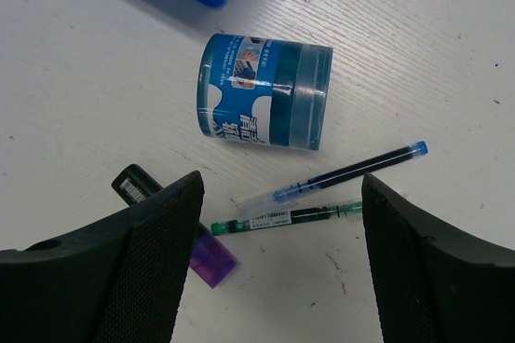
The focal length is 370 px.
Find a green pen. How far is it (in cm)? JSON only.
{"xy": [303, 215], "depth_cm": 25.9}
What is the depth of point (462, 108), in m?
0.252
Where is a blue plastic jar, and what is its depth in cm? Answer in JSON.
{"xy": [262, 88], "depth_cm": 19.4}
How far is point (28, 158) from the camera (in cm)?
27.1
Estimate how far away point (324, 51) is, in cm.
20.4
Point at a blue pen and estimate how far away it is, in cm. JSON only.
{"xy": [262, 204], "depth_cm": 26.2}
